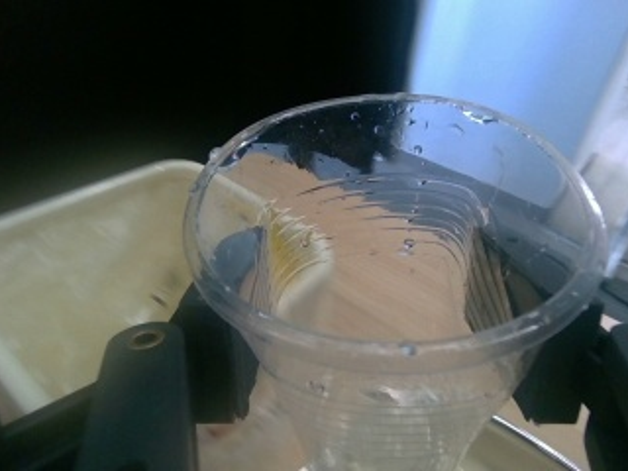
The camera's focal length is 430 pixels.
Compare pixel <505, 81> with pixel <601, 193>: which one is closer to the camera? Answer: Pixel <505, 81> is nearer the lens.
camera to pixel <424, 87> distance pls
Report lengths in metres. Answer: 1.89 m, roughly.
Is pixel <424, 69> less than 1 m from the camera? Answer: Nope
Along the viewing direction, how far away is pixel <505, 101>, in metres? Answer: 1.71 m from the camera.
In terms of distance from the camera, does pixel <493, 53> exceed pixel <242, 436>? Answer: Yep
